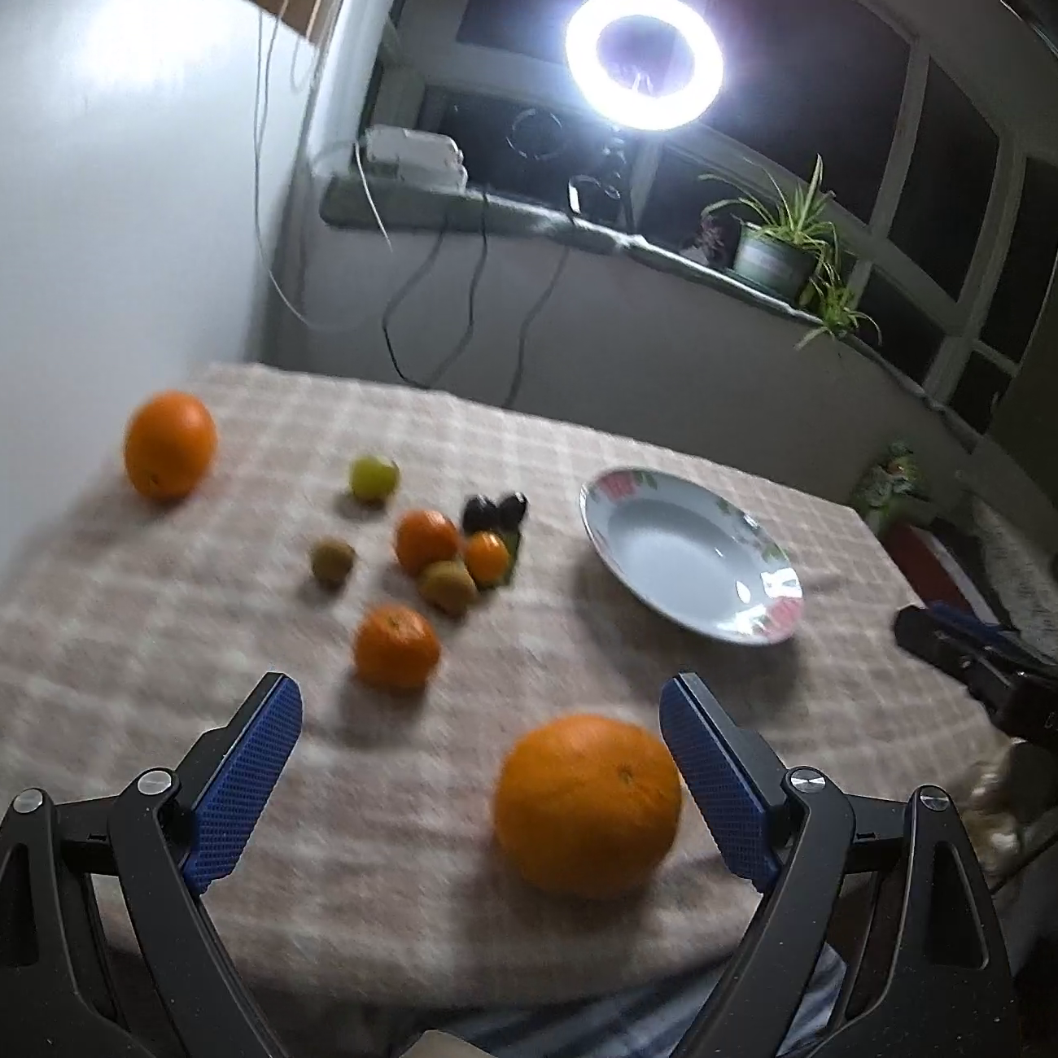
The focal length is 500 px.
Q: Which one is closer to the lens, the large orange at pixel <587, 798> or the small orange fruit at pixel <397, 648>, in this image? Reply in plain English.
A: In the depth comparison of the large orange at pixel <587, 798> and the small orange fruit at pixel <397, 648>, the closer one is the large orange.
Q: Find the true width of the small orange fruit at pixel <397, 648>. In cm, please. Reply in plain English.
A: The estimated width of the small orange fruit at pixel <397, 648> is 3.7 cm.
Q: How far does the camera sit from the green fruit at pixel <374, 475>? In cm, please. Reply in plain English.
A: From the viewpoint of this photo, the green fruit at pixel <374, 475> is 31.4 cm away.
